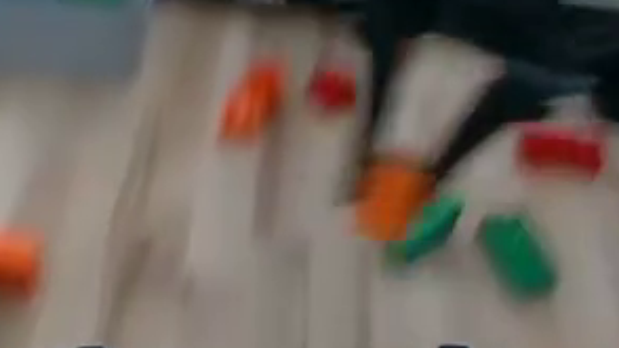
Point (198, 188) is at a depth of 52.2 centimeters.
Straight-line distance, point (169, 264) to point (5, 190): 14.0 centimeters.
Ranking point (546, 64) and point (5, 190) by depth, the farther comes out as point (5, 190).
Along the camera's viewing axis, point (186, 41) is 64.5 centimeters out.
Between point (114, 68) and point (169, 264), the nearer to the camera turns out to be point (169, 264).
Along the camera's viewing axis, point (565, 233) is 55.6 centimeters out.
